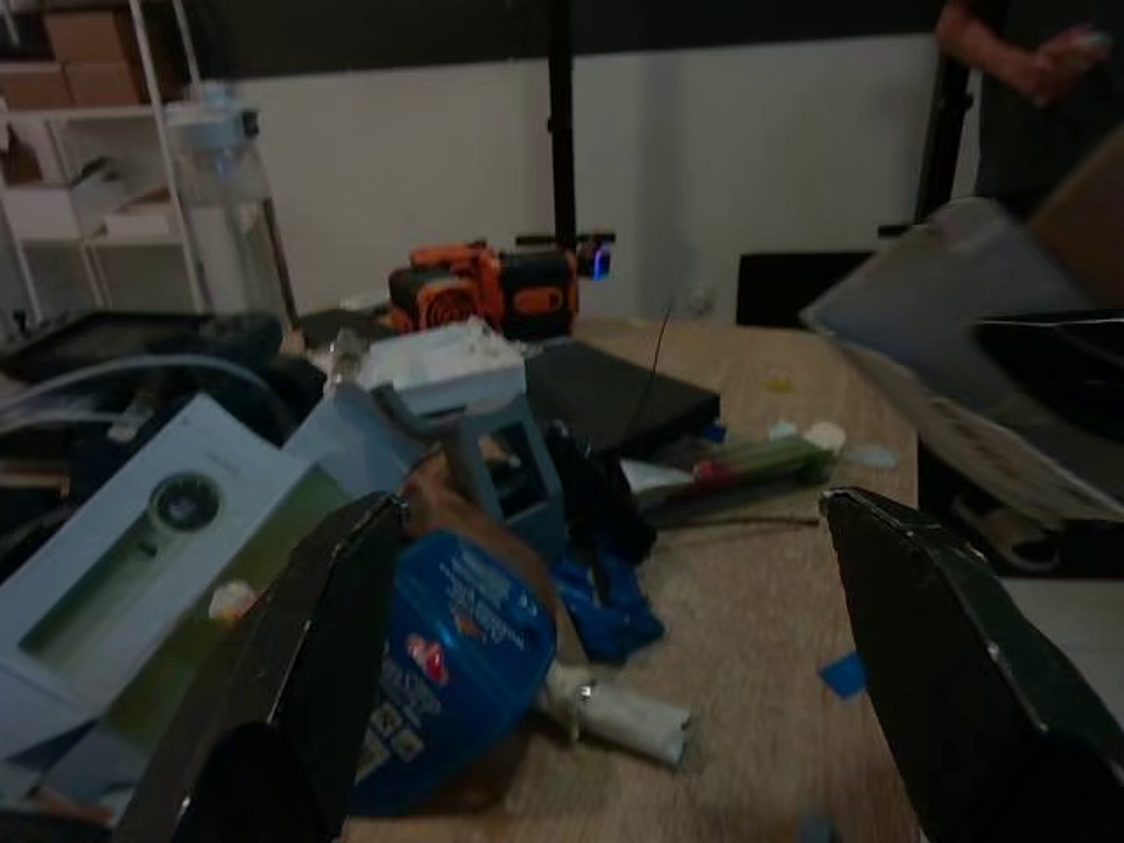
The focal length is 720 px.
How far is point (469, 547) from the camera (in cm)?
30.6
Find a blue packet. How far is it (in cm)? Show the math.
Position in the image: (446, 661)
Edge pixels: (441, 782), (486, 549)
Span in pixels = sqrt((486 - 441)**2 + (782 - 549)**2) = 237 px
Real span ~ 9.0 cm
Depth = focal length * real span / span in pixels = 720 * 9.0 / 237 = 27.3 cm
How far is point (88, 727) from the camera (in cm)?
28.2
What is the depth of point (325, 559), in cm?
8.4
